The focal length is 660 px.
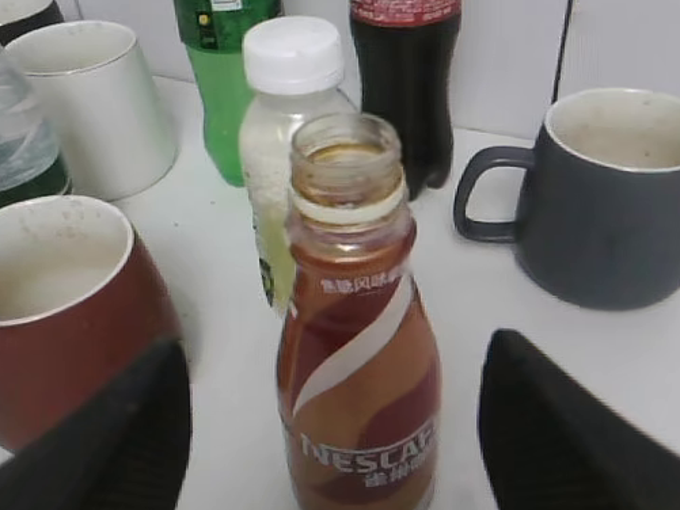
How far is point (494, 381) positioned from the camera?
11.1 centimetres

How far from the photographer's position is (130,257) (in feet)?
0.82

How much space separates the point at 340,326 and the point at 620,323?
7.54 inches

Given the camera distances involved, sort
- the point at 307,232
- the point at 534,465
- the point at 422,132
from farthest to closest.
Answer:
1. the point at 422,132
2. the point at 307,232
3. the point at 534,465

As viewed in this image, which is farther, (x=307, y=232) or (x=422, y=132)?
(x=422, y=132)

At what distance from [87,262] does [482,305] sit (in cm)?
18.7

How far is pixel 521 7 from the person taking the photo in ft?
1.34

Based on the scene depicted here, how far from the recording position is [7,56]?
304 millimetres

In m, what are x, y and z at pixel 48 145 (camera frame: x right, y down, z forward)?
(-0.136, -0.051, 0.314)

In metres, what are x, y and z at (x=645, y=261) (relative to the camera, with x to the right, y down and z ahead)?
(0.137, 0.003, 0.299)

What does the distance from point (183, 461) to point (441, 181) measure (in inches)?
12.46

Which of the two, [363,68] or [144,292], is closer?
[144,292]

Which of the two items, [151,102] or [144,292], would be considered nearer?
[144,292]

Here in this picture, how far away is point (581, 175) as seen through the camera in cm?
28.8

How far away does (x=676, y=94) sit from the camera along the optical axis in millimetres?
403

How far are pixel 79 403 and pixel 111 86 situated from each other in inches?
8.33

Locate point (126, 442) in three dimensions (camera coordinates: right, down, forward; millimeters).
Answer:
(-29, 25, 90)

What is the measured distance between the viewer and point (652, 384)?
11.43 inches

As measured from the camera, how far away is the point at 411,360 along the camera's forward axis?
0.637 ft

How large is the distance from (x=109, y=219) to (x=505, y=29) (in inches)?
10.98

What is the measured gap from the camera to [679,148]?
32.0 centimetres

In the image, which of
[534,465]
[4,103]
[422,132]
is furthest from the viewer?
[422,132]
